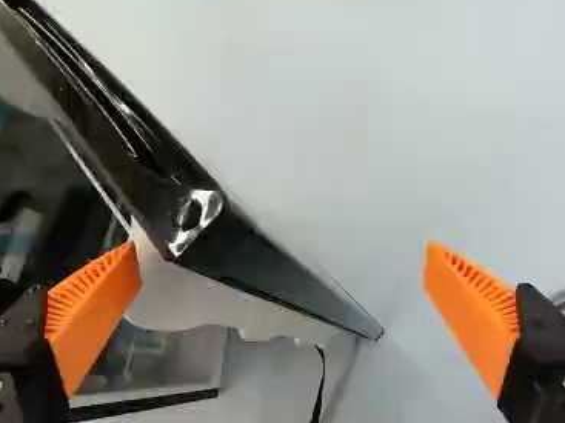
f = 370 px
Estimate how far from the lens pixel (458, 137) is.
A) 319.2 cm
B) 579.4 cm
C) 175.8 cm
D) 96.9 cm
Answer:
D
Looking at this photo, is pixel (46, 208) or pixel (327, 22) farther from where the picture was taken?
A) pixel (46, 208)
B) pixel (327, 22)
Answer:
B
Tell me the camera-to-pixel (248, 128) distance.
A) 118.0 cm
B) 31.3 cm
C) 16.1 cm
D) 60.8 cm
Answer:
A
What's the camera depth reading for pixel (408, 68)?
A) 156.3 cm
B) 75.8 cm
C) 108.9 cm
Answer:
C
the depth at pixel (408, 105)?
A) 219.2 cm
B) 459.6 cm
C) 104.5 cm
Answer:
C
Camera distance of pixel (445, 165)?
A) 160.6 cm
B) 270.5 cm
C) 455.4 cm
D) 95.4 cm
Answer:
D
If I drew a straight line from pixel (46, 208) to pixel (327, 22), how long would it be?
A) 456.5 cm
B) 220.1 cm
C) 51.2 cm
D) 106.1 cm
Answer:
D
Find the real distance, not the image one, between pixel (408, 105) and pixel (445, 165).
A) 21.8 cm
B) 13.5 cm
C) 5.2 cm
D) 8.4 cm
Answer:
A
